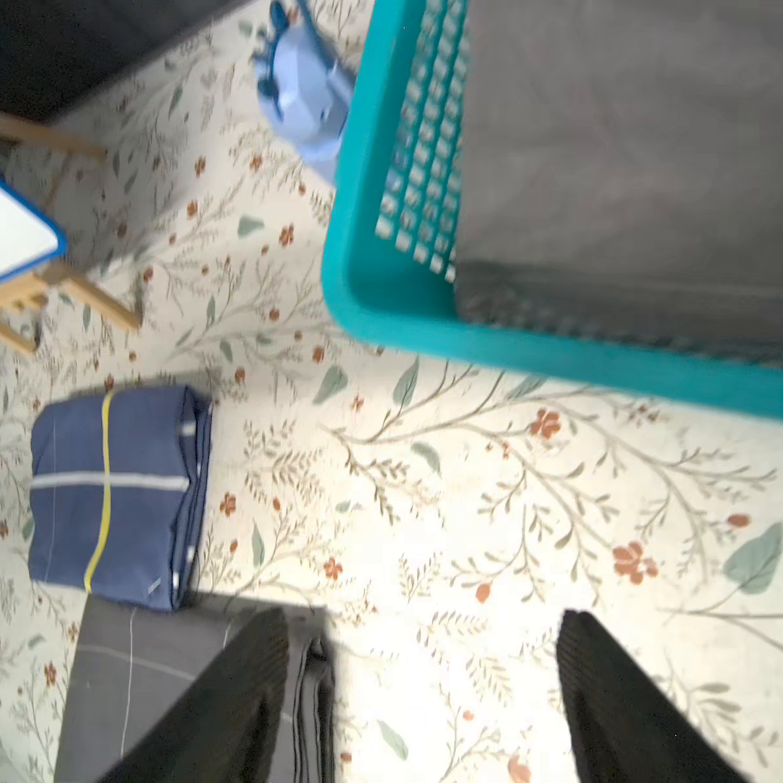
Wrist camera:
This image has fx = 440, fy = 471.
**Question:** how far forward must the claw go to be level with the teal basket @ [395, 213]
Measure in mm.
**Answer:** 153

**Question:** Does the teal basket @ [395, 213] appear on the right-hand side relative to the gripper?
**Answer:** No.

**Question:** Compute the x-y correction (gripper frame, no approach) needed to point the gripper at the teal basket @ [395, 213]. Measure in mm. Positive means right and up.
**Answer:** -19, 64

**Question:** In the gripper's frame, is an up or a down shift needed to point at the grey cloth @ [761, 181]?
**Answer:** up

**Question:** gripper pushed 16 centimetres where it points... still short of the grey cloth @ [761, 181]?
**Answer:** No.

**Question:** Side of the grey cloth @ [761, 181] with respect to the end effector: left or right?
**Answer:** right

